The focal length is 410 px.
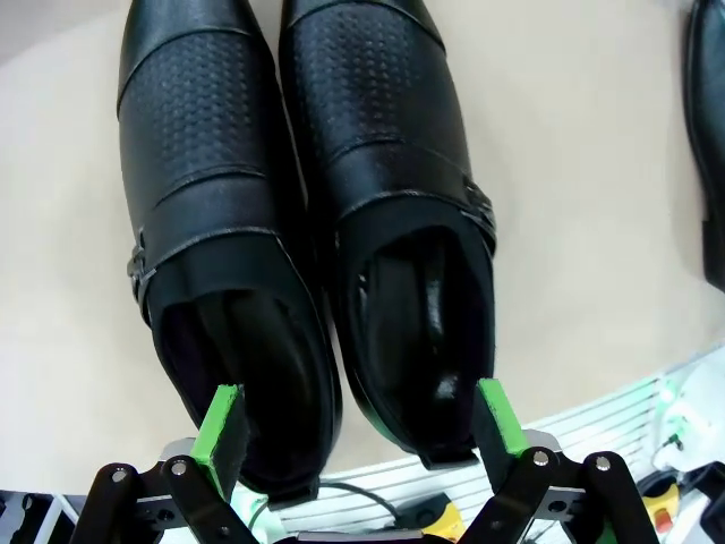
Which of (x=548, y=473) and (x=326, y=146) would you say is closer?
(x=548, y=473)

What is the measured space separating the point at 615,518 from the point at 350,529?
50.0 cm

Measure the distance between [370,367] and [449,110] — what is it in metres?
0.11

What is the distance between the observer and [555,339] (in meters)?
0.28

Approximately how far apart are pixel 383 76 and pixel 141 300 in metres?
0.13

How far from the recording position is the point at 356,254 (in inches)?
5.29

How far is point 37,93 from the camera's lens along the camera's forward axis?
168 millimetres

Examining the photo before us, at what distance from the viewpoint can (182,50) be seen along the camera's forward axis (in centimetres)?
14.3

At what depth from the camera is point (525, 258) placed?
25.2 cm

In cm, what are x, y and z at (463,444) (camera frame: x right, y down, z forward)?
(4.5, 7.4, 16.8)

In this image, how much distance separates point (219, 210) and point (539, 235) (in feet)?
0.66

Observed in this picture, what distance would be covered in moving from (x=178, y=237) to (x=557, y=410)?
0.998ft

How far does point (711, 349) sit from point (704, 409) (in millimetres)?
113

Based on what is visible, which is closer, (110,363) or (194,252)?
(194,252)

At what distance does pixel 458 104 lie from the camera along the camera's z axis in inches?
7.10

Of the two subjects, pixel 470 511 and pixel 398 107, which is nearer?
pixel 398 107

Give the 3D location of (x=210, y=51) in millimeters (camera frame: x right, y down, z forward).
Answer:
(-63, -94, 144)

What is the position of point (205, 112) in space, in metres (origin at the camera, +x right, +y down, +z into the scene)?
(-0.060, -0.063, 0.141)

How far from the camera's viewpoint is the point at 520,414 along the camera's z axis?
290 mm

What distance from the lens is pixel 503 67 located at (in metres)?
0.21

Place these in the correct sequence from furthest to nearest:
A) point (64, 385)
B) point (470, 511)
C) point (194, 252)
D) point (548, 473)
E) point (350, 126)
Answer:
point (470, 511)
point (64, 385)
point (350, 126)
point (194, 252)
point (548, 473)

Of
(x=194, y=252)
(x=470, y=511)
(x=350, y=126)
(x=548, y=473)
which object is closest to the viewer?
(x=548, y=473)

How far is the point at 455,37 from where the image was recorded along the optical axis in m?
0.20
